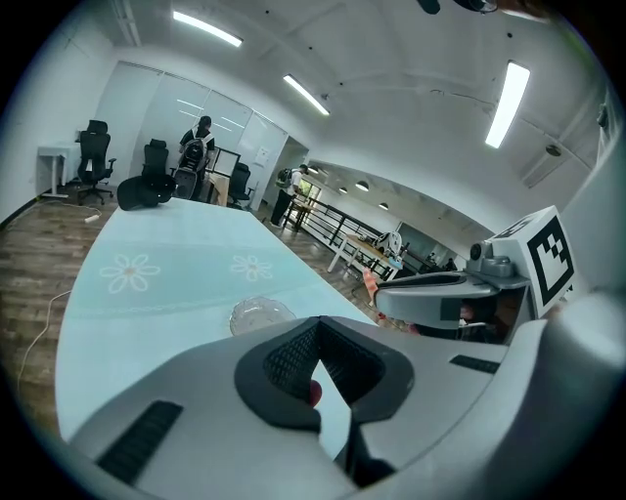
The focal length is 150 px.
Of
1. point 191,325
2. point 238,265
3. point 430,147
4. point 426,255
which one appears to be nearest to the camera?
point 191,325

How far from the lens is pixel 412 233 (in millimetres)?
3689

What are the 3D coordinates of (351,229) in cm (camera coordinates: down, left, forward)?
(-48.6, -96.8, 373.5)

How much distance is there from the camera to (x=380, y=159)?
292.4 centimetres

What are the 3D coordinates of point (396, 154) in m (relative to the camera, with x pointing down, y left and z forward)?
(-2.040, -1.802, 2.675)

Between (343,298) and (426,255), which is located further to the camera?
(426,255)

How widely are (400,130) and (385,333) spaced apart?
4.073 metres

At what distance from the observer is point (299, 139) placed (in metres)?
3.632

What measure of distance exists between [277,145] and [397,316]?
440.1cm

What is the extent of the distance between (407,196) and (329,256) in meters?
2.724

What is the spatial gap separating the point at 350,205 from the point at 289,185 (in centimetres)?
237.3

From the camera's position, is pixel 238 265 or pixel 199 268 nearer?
pixel 199 268

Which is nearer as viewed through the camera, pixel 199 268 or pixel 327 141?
pixel 199 268

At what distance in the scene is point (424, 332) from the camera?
12.6 cm

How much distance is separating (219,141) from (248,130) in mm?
725

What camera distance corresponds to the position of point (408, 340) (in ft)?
0.212

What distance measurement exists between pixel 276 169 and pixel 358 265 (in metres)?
3.631

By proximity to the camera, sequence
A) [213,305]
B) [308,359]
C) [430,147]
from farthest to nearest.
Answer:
[430,147] > [213,305] > [308,359]

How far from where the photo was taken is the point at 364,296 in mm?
2334

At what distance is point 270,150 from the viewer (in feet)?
10.965

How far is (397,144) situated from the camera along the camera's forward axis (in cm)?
261.8

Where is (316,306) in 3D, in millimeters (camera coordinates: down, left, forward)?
(193, -7, 466)

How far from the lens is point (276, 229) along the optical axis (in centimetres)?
329.8
